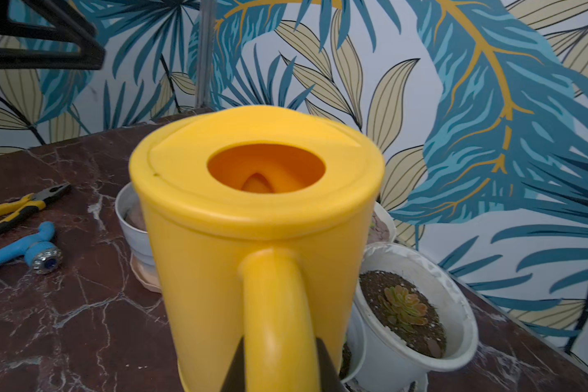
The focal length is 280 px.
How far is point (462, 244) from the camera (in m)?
0.62
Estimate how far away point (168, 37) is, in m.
0.76
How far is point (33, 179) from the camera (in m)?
0.52
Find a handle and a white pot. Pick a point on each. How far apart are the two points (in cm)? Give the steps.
Handle: at (282, 365), depth ≈ 5.6 cm
White pot: at (356, 333), depth ≈ 34.5 cm
Difference in the image plane ≈ 15.9 cm
Depth difference = 34.5 − 5.6 = 28.9 cm
Total distance = √(difference in the image plane² + depth difference²) = √(15.9² + 28.9²) = 33.0 cm
